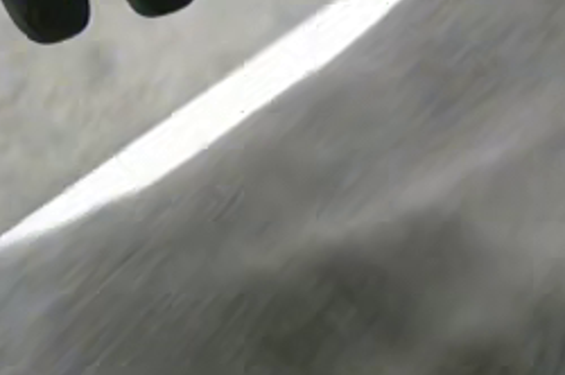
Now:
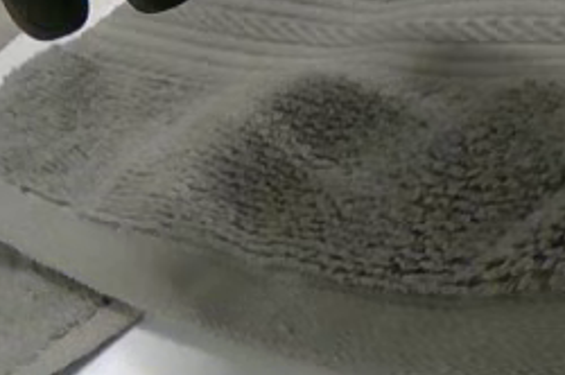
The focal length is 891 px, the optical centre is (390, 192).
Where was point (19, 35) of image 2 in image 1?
out of view
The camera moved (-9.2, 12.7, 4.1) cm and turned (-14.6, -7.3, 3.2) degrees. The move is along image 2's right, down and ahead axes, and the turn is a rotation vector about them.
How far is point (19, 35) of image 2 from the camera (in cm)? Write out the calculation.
Match in image 1: out of view, so can't triangulate
Depth by eye ≈ 60.8 cm
